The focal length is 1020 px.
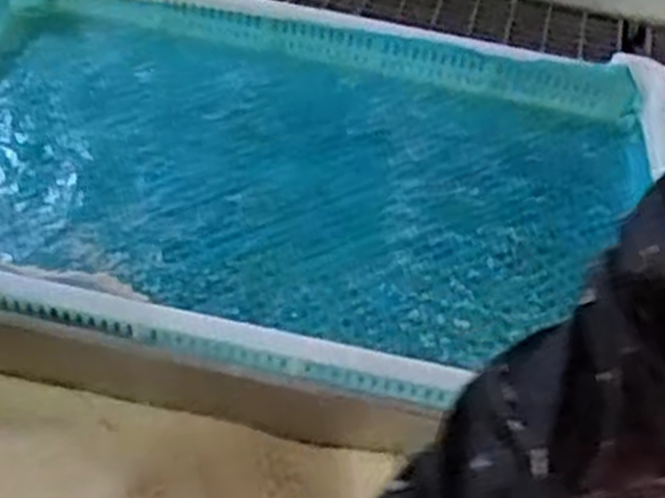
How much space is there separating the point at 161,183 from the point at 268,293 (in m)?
0.129

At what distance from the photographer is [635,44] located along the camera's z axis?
2.712 m

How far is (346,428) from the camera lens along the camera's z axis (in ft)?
2.038

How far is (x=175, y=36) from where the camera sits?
2.782ft

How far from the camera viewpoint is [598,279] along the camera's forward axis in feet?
1.360

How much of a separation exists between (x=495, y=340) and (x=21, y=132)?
37.9 centimetres

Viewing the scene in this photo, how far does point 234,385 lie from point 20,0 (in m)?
0.426

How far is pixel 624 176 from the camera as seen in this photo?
0.807 m

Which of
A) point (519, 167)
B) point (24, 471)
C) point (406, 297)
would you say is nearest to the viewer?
point (24, 471)

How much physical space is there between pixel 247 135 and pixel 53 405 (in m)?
0.269

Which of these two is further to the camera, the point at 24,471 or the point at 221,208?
the point at 221,208

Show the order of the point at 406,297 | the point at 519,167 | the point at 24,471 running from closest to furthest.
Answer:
the point at 24,471
the point at 406,297
the point at 519,167

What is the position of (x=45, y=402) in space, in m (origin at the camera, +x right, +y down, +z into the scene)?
(-0.178, 0.095, 0.622)

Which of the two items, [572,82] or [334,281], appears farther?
[572,82]

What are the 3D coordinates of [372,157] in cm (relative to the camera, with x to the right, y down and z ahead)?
(3.1, -7.0, 78.3)

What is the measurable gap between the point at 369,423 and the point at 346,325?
0.070m

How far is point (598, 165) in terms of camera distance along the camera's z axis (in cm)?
81.0

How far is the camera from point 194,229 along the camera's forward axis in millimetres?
703

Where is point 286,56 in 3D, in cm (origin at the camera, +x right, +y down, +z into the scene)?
(-4.0, -16.3, 86.0)

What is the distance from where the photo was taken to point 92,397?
0.626 metres

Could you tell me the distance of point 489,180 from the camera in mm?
789

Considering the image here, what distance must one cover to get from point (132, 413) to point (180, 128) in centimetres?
24.5

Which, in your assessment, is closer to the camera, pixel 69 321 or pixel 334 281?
pixel 69 321
